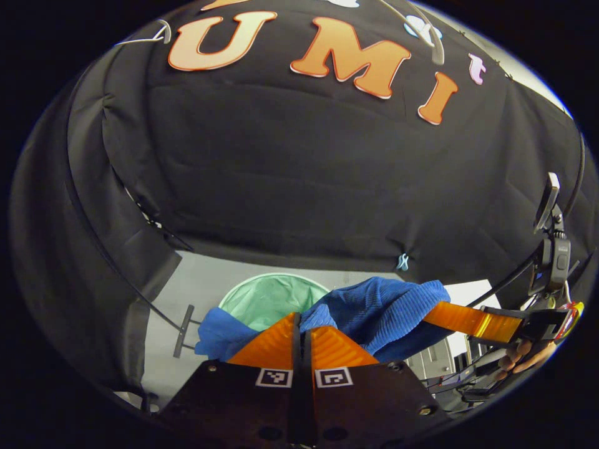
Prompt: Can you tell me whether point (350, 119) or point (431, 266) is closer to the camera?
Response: point (350, 119)

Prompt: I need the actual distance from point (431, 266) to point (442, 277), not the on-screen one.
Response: around 131 millimeters

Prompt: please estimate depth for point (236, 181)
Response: around 702 millimeters

